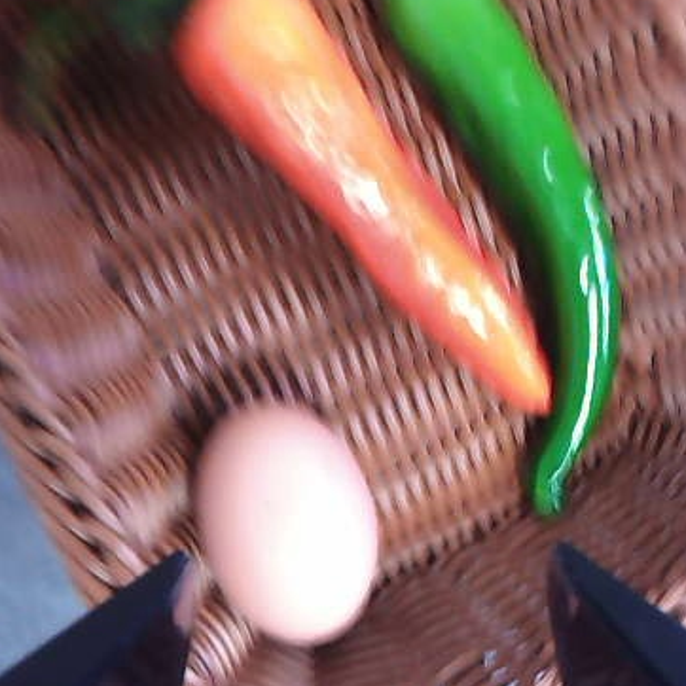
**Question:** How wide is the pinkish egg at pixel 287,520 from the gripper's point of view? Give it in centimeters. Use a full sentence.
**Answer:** The physical width of the pinkish egg at pixel 287,520 comes out to 4.4 centimeters.

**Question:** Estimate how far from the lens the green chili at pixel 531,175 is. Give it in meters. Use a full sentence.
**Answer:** The estimated depth of the green chili at pixel 531,175 from the camera is 0.238 meters.

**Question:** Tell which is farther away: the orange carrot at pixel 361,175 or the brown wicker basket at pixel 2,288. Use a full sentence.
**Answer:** Of the orange carrot at pixel 361,175 and the brown wicker basket at pixel 2,288, the one farther from the camera is the orange carrot.

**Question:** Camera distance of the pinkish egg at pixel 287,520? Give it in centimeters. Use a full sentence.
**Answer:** The distance from the camera to the pinkish egg at pixel 287,520 is 21.0 centimeters.

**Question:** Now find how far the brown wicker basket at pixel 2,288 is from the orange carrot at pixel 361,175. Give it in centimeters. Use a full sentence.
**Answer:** Measured in 3D, the distance from the orange carrot at pixel 361,175 to the brown wicker basket at pixel 2,288 is 9.3 centimeters.

